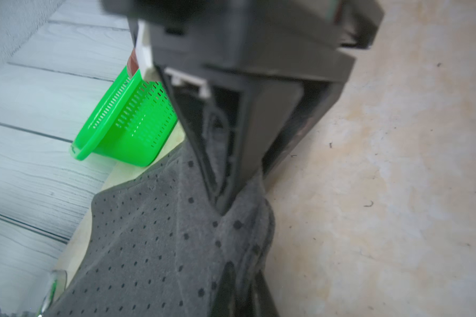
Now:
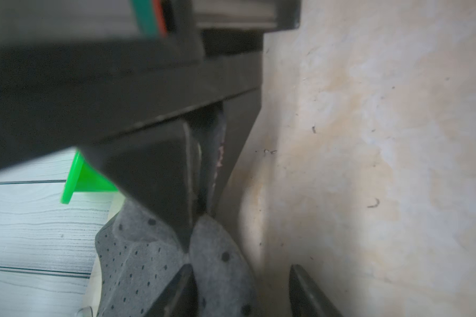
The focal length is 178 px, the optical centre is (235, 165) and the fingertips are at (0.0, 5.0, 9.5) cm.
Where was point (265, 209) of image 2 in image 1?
[279, 198]
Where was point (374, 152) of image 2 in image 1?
[374, 169]
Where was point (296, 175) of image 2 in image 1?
[311, 176]
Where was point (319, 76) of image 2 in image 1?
[341, 107]
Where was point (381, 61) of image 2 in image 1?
[390, 107]
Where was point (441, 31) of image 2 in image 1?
[433, 97]
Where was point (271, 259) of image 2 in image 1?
[279, 238]
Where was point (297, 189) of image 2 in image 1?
[310, 187]
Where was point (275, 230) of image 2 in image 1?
[285, 215]
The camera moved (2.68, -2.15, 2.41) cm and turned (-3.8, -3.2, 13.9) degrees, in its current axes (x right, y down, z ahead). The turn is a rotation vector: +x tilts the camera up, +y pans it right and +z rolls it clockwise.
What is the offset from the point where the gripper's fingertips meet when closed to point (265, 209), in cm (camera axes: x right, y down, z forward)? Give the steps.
In image 1: (279, 198)
Lens distortion: small
With the camera's turn undone = (279, 198) rotated by (3.8, 3.2, -13.9) degrees = (295, 174)
Shift in y = 174 - 209 = -35 px
Pixels from centre = 174 - 165 = 9 px
Depth = (focal length * move down - pixels from centre * move ahead) / shift = (178 * (-2.15) - 9 * 2.41) / (-35) = (-382.7 - 21.69) / (-35) = -404.39 / (-35) = 11.6 cm
Right of the camera ~ 2.0 cm
Down from the camera ~ 2.7 cm
Offset = (right, down, depth) - fingertips = (2.0, 2.7, 11.6) - (0.0, 5.0, 9.5) = (2.0, -2.3, 2.1) cm
Would closing now pinch that exact spot? no
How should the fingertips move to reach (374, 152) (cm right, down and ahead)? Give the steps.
In image 1: (374, 169)
Lens distortion: small
With the camera's turn undone = (374, 169) rotated by (3.8, 3.2, -13.9) degrees = (387, 121)
Shift in y = 121 - 152 = -31 px
Pixels from centre = 121 - 165 = -44 px
Depth = (focal length * move down - pixels from centre * move ahead) / shift = (178 * (-2.15) - (-44) * 2.41) / (-31) = (-382.7 - (-106.04)) / (-31) = -276.66 / (-31) = 8.9 cm
Right of the camera = (x - centre x) * depth / focal length = (374 - 235) * 8.9 / 178 = 7.0 cm
Down from the camera = (y - centre y) * depth / focal length = (152 - 165) * 8.9 / 178 = -0.7 cm
Offset = (right, down, depth) - fingertips = (7.0, -0.7, 8.9) - (0.0, 5.0, 9.5) = (7.0, -5.7, -0.6) cm
Would closing now pinch that exact spot? no
